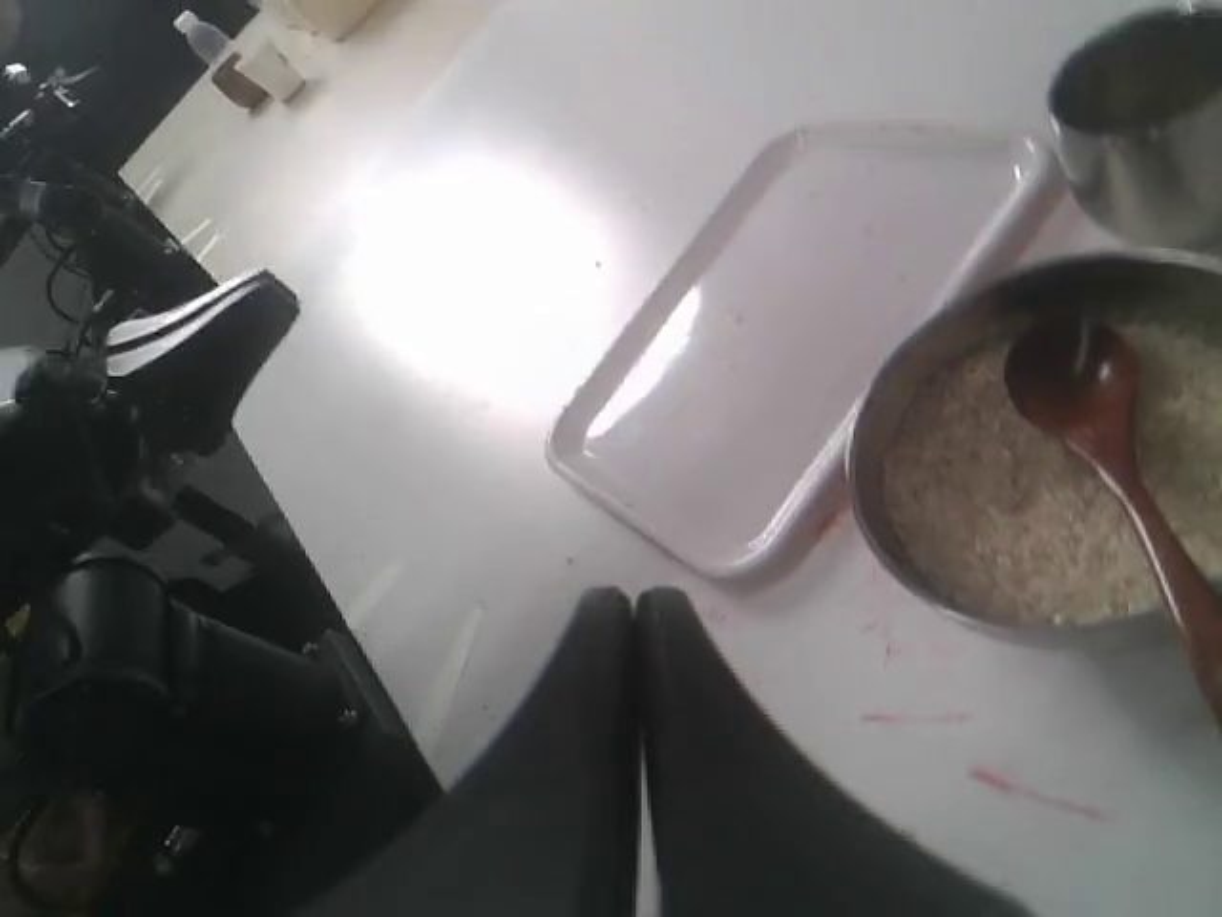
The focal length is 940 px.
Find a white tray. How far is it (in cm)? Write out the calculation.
Location: (707, 430)
Edges: (647, 533), (940, 128)
Apparent size = √((940 − 647)² + (533 − 128)²) = 500 px
True size ≈ 27.6 cm
Distance from the camera = focal length × true size / apparent size = 940 × 27.6 / 500 = 51.9 cm
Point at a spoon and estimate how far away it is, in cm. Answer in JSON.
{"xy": [1072, 371], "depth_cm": 31.4}
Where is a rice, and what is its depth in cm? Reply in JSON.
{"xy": [1003, 516], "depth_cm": 31.5}
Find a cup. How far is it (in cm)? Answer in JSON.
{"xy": [1135, 96], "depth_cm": 35.7}
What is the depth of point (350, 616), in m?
0.59
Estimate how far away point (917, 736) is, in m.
0.34
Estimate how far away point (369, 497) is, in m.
0.65
